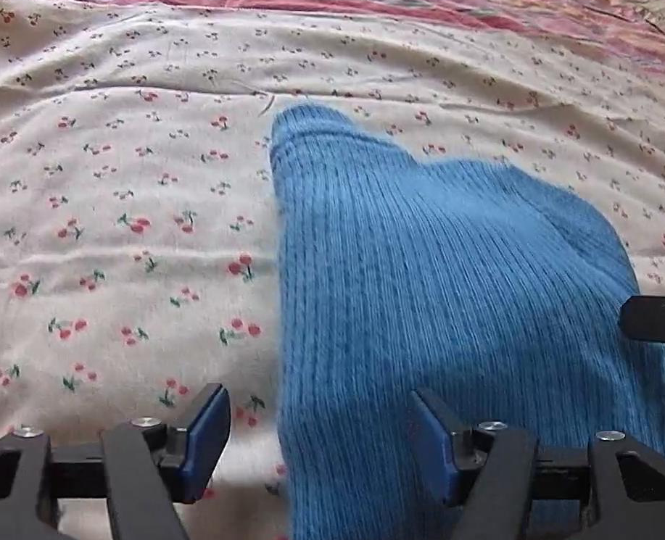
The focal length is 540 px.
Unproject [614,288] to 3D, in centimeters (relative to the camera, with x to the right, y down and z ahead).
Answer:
(13.1, 0.8, 22.7)

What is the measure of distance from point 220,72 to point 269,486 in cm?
34.8

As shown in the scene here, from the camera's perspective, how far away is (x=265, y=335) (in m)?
0.243

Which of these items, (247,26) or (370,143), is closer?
(370,143)

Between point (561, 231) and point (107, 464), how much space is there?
247mm

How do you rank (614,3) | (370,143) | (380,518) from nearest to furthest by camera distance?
(380,518) < (370,143) < (614,3)

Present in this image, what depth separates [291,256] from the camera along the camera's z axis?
229mm

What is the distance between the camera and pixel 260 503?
192mm

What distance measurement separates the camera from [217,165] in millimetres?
343

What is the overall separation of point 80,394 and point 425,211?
0.569 ft

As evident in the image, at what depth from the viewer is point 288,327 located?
0.205m

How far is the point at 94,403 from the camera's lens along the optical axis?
202 mm

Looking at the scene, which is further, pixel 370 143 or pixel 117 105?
pixel 117 105

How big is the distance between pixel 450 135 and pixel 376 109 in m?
0.063

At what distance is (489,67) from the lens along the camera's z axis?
1.694ft

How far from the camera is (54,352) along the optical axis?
214mm

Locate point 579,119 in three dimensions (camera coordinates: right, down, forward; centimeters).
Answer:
(23.7, -14.4, 46.8)

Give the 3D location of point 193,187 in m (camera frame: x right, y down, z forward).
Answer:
(-0.085, -0.051, 0.321)

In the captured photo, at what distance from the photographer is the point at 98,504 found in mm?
179

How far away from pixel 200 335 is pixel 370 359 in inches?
3.45

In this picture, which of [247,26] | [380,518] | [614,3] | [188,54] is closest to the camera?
[380,518]

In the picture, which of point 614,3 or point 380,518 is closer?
point 380,518

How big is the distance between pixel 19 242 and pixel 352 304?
18.7cm
